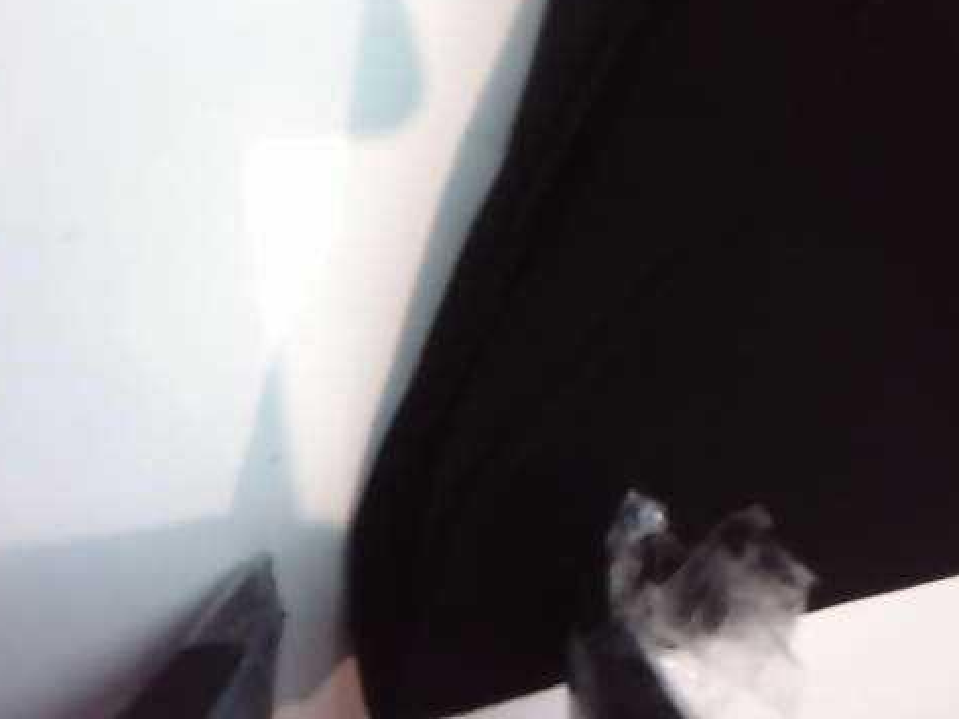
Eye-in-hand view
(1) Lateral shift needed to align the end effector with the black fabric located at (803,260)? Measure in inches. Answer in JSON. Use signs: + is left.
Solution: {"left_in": -2.2}
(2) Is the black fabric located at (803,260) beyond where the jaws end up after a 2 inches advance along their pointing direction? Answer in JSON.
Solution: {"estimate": true}
